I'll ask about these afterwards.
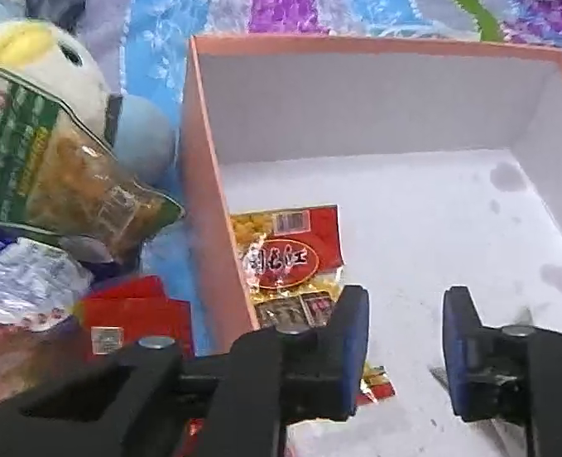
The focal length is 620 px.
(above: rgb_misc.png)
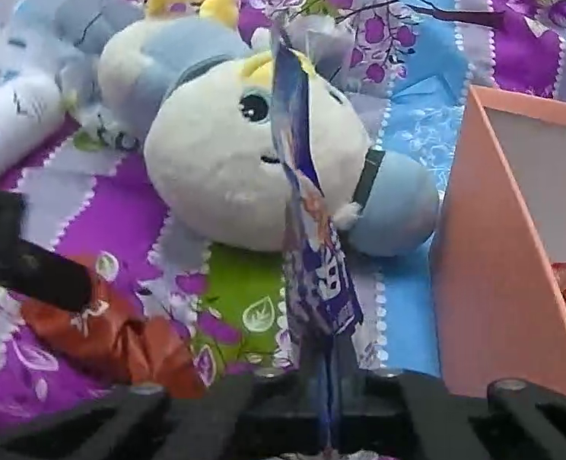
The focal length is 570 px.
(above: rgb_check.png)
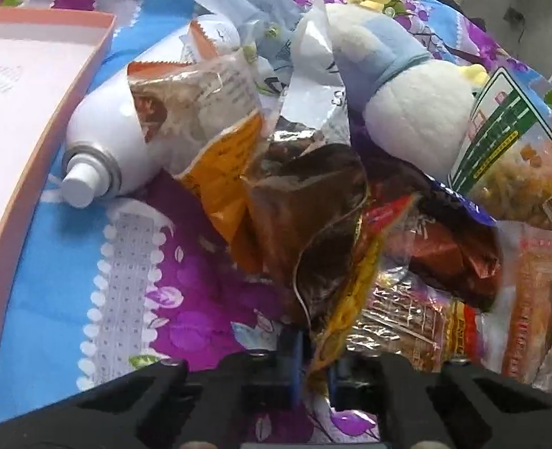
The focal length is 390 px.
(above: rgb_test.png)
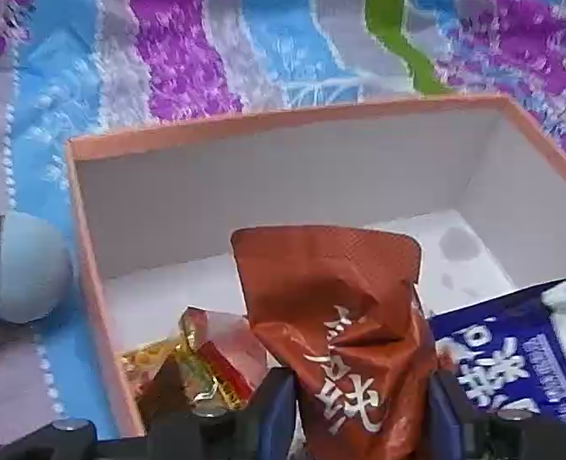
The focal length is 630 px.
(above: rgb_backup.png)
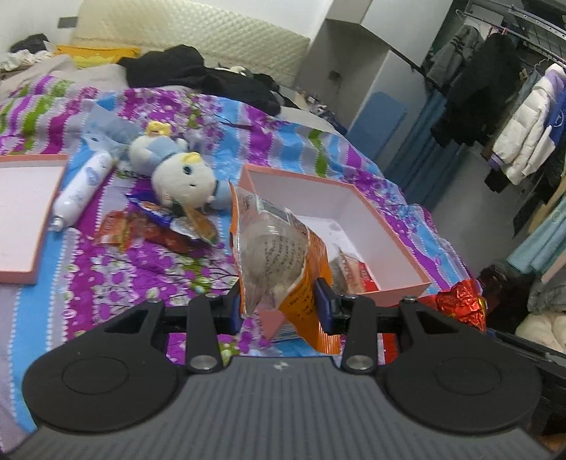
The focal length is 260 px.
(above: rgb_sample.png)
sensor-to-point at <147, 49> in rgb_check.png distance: 35.7 cm
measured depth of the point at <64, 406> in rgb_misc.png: 8.8 cm
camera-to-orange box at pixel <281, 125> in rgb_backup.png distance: 37.1 cm
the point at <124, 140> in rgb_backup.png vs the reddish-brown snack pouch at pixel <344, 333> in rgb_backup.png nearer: the reddish-brown snack pouch at pixel <344, 333> in rgb_backup.png
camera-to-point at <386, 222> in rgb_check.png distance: 31.4 cm
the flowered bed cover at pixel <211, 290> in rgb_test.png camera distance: 17.4 cm
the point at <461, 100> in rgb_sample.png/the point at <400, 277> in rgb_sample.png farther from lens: the point at <461, 100> in rgb_sample.png
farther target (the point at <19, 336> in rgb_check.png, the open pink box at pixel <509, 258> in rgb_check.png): the point at <19, 336> in rgb_check.png
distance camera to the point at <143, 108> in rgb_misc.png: 39.4 cm
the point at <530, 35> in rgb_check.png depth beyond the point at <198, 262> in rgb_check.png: 21.2 cm
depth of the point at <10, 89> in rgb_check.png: 39.3 cm
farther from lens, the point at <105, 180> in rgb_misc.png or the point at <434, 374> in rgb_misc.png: the point at <434, 374> in rgb_misc.png
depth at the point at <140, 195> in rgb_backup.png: 36.1 cm
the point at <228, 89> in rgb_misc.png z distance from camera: 40.7 cm
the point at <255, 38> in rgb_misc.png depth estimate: 38.3 cm
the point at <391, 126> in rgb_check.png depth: 45.6 cm
